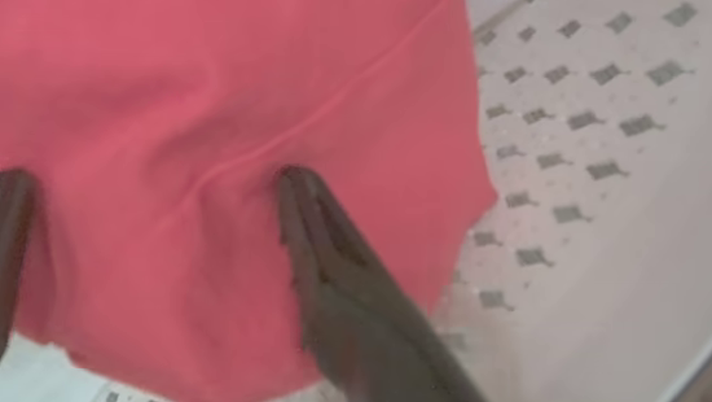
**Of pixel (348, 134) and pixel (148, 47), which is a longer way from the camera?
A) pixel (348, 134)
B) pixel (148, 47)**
A

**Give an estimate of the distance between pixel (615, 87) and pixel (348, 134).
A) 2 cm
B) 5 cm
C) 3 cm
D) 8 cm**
D

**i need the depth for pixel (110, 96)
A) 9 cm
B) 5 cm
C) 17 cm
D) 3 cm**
A

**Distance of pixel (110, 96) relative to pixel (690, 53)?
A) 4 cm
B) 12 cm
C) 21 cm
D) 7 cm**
B

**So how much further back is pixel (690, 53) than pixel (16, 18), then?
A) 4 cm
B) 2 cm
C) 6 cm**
C

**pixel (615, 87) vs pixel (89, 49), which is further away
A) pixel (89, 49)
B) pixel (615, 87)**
B

